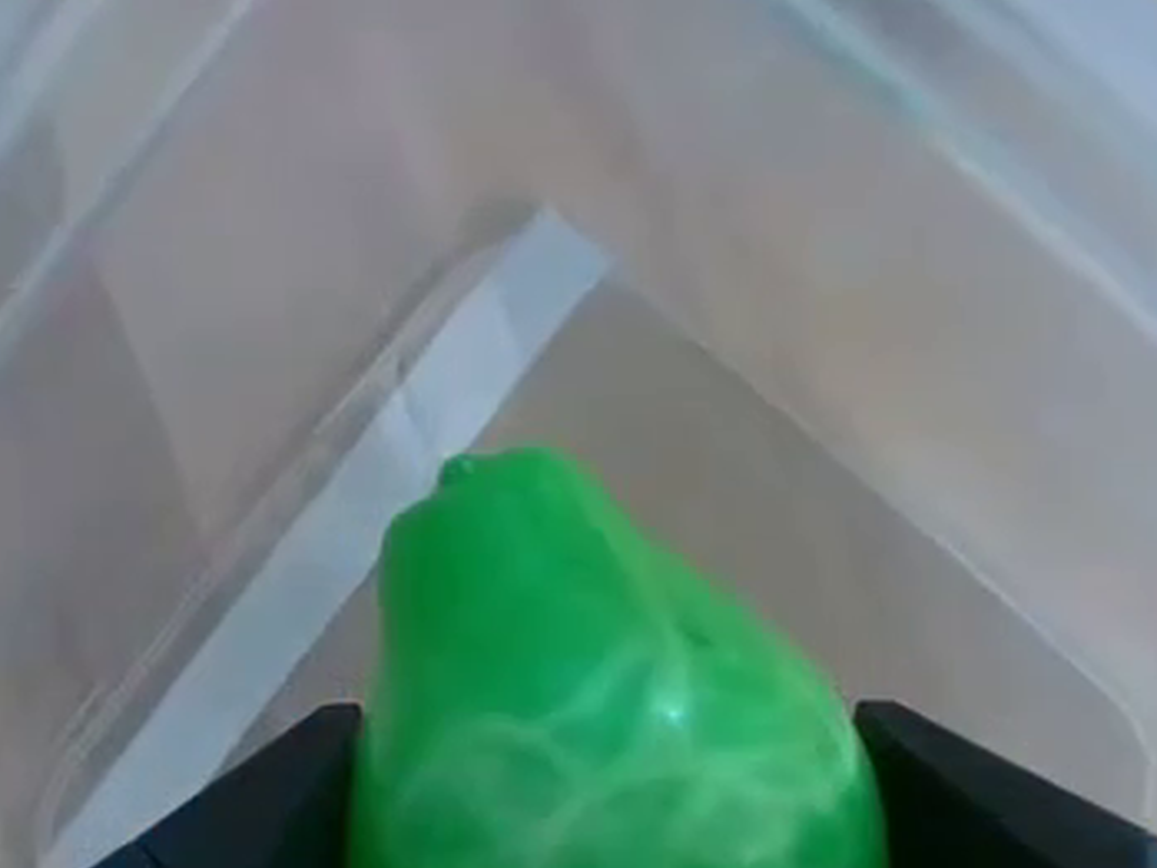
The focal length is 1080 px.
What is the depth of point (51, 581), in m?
0.15
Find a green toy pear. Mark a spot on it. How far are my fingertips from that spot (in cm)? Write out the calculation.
Where the fingertips would meet: pixel (612, 754), depth ≈ 10.9 cm
Green toy pear: pixel (618, 846), depth ≈ 7.9 cm
Ahead = object depth - fingertip depth = 7.9 - 10.9 = -3.0 cm
Right of the fingertips ≈ -0.2 cm
Down from the fingertips ≈ 0.2 cm
Straight-line distance = sqrt(ahead^2 + right^2 + down^2) = sqrt((-3.0)^2 + (-0.2)^2 + 0.2^2) = 3.0 cm
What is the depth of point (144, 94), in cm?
14.4
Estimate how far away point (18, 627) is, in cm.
15.4
